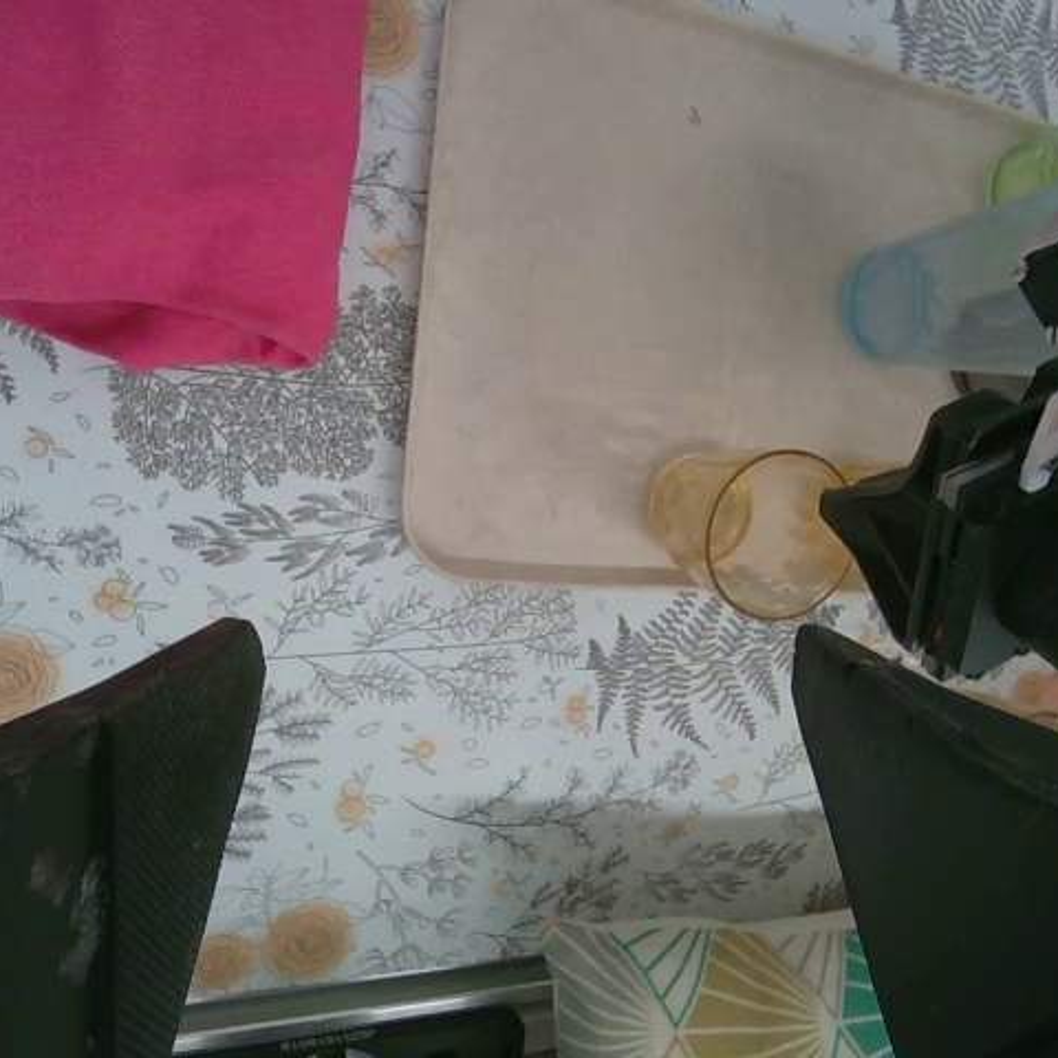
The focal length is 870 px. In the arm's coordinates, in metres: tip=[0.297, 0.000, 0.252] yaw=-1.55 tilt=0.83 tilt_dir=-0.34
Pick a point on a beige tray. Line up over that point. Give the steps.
Beige tray: pixel (664, 177)
Going straight down, the gripper lands at: (329, 518)
Gap right in the picture ≈ 0.158 m
Gap up in the picture ≈ 0.158 m
Picture right, in the arm's axes = (cos(yaw), sin(yaw)) = (cos(-1.55), sin(-1.55)) = (0.021, -1.000)
Picture up, in the arm's axes = (-sin(yaw), cos(yaw)) = (1.000, 0.021)
Move = gap right × picture right + gap up × picture up = 0.158 × (0.021, -1.000) + 0.158 × (1.000, 0.021) = (0.161, -0.155) m
Target = tip + move = (0.297, 0.000) + (0.161, -0.155) = (0.458, -0.155) m
Length of the move = √(0.161² + (-0.155)²) = 0.223 m
Lined up before the move (within 0.02 m)? 0.223 ≥ 0.02, so no
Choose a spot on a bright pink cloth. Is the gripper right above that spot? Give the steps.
Bright pink cloth: pixel (120, 175)
Going straight down, the gripper lands at: (329, 518)
Gap right in the picture ≈ -0.074 m
Gap up in the picture ≈ 0.123 m
Picture right, in the arm's axes = (cos(yaw), sin(yaw)) = (cos(-1.55), sin(-1.55)) = (0.021, -1.000)
Picture up, in the arm's axes = (-sin(yaw), cos(yaw)) = (1.000, 0.021)
Move = gap right × picture right + gap up × picture up = -0.074 × (0.021, -1.000) + 0.123 × (1.000, 0.021) = (0.121, 0.077) m
Target = tip + move = (0.297, 0.000) + (0.121, 0.077) = (0.418, 0.077) m
Length of the move = √(0.121² + 0.077²) = 0.143 m
Lined up (within 0.02 m)? 0.143 ≥ 0.02, so no
